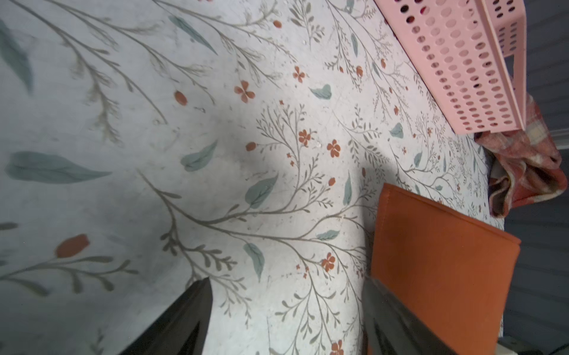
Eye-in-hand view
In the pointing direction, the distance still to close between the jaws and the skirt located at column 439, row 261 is 4.6cm.
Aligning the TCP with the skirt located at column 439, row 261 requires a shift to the right.
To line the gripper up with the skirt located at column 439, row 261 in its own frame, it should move 11.9cm to the right and 3.4cm down.
